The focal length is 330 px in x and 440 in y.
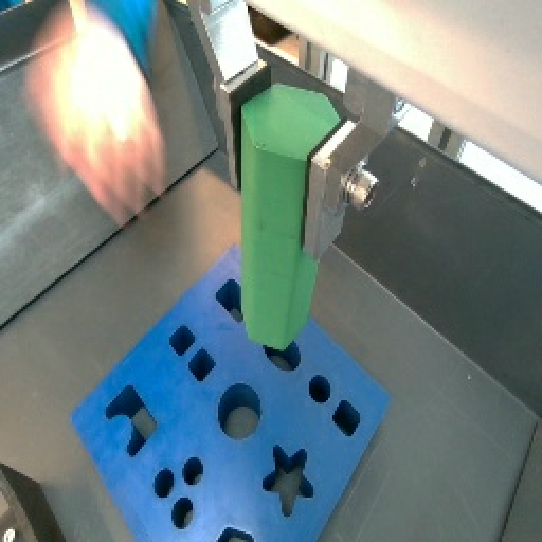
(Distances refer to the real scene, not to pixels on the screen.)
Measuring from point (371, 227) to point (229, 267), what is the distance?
18.1cm

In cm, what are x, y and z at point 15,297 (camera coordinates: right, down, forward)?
(-32.9, 2.6, 43.2)

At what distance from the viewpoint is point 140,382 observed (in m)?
0.340

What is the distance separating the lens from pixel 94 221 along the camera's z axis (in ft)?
1.575

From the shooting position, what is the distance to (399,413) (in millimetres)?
373

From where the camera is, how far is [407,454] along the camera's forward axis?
1.159 ft

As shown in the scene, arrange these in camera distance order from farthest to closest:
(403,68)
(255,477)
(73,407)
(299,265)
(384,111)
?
1. (73,407)
2. (255,477)
3. (299,265)
4. (384,111)
5. (403,68)

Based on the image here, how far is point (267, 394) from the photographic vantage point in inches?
13.14

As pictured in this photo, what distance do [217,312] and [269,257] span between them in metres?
0.242

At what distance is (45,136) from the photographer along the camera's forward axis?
44.9 cm

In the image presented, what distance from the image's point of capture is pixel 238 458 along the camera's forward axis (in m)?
0.306

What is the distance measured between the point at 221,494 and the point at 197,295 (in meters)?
0.165

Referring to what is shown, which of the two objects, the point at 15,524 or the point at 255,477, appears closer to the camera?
the point at 255,477

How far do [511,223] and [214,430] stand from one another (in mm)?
305

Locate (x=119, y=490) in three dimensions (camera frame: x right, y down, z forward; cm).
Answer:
(-13.1, 14.8, 29.4)

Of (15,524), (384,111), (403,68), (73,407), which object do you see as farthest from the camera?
(73,407)

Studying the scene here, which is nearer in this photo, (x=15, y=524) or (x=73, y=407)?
(x=15, y=524)

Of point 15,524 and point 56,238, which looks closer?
point 15,524

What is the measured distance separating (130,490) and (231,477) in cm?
9.1

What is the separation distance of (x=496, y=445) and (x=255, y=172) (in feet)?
1.263

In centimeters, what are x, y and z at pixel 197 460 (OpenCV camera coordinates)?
(-6.3, 13.4, 30.9)

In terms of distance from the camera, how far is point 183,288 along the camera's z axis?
45.4 centimetres

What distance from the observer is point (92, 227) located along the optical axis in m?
0.479
